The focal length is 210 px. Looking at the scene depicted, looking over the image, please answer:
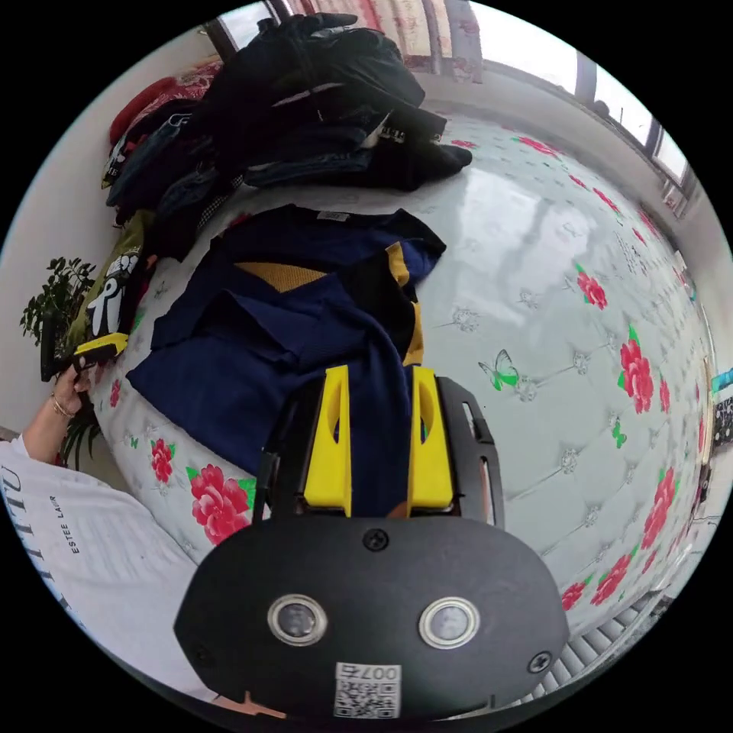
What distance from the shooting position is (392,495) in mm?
205

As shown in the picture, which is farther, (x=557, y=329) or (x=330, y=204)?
(x=330, y=204)

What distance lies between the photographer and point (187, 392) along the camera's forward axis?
275mm

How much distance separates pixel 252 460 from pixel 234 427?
0.053 meters

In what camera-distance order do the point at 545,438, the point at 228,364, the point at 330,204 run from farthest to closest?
the point at 330,204, the point at 228,364, the point at 545,438

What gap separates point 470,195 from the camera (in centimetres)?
32.2

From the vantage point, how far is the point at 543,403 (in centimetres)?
21.5

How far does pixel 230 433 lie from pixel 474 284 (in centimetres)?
40.1

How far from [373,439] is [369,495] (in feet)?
0.204

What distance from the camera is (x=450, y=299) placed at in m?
0.266

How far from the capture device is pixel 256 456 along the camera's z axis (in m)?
0.238

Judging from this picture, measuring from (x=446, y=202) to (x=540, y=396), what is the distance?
37.9 cm

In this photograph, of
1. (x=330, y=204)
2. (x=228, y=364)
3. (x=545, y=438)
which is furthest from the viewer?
(x=330, y=204)

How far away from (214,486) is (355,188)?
615mm

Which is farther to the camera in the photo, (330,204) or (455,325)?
(330,204)

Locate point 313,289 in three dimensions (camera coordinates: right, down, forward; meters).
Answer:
(-0.079, -0.122, 0.292)

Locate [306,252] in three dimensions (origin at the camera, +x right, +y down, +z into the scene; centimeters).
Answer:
(-10.2, -20.1, 31.7)

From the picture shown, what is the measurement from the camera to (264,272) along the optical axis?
12.64 inches

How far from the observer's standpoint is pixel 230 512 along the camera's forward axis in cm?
22.9

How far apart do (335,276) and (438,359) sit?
187 millimetres

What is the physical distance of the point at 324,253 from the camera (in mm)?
311

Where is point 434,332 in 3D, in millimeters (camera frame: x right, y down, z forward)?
(84, -50, 257)

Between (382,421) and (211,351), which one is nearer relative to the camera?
(382,421)
